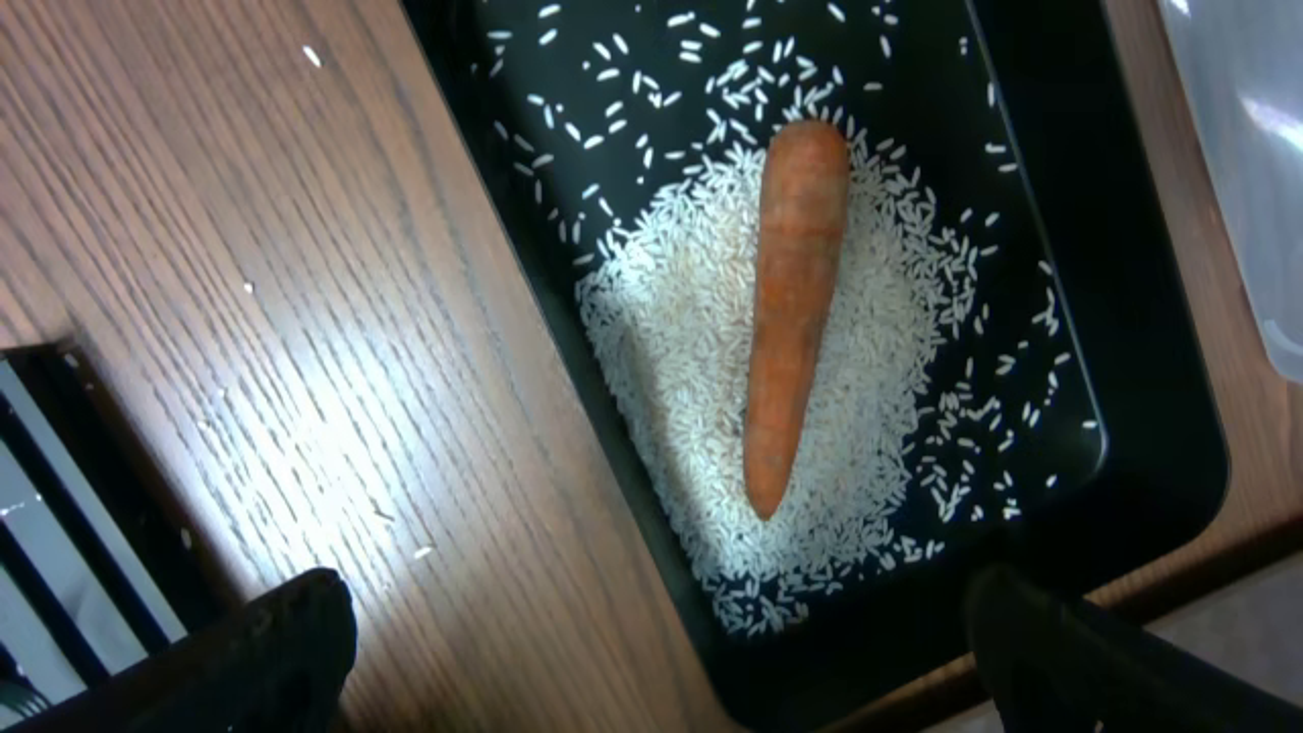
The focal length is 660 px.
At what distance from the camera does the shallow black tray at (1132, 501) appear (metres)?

Approximately 0.242 metres.

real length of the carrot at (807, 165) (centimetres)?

Looks like 12.1 centimetres.

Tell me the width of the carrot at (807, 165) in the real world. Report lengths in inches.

Approximately 0.9 inches.

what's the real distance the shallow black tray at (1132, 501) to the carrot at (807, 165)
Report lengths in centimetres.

That's roughly 17.6 centimetres.

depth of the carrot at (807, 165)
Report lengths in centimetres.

20.0 centimetres from the camera.

